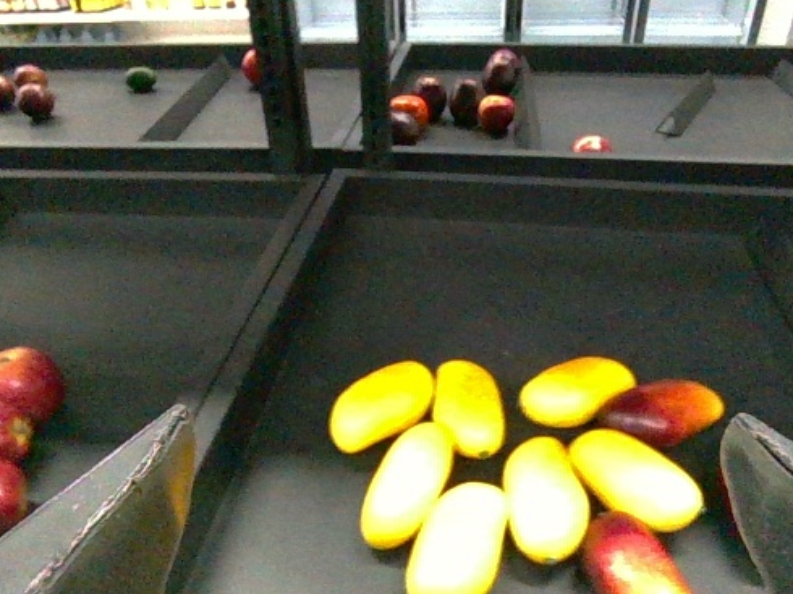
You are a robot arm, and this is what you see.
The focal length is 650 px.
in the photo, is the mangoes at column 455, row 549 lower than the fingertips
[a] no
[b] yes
b
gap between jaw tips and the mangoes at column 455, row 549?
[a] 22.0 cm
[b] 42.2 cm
b
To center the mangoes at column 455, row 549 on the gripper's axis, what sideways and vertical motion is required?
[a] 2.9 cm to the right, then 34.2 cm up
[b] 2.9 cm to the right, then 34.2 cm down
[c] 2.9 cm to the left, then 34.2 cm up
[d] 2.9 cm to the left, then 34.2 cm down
b
